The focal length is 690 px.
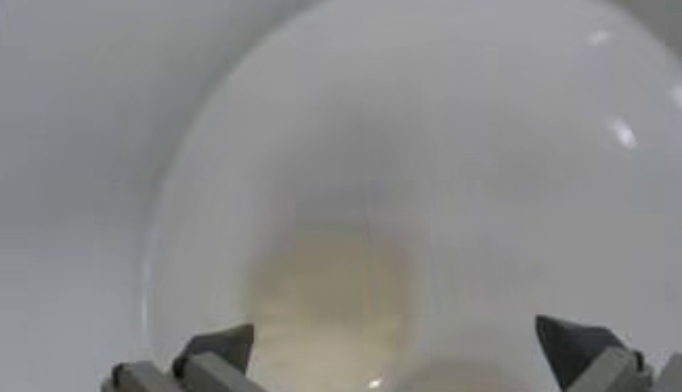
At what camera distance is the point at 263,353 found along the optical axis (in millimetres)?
337

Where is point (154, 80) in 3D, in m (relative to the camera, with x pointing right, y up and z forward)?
(-0.088, 0.054, 0.328)

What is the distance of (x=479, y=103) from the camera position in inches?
13.47

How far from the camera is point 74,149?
1.066 ft

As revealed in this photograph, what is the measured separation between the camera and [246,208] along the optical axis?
1.076ft

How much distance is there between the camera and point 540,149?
0.349 metres

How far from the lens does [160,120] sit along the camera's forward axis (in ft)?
1.081

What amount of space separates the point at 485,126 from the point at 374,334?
0.386 feet

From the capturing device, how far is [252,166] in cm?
32.5

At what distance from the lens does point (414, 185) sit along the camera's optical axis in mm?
343

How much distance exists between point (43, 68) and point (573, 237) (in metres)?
0.273

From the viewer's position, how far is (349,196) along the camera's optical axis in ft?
1.110

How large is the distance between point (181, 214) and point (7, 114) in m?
0.092

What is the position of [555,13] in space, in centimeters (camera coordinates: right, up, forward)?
(10.5, 8.9, 33.1)

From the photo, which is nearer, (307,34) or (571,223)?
(307,34)

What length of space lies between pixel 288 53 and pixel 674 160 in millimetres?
205

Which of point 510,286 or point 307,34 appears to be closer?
point 307,34

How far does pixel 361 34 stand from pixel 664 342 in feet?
0.747

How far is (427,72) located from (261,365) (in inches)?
6.41

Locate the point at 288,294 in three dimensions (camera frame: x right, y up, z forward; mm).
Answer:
(-25, -47, 337)
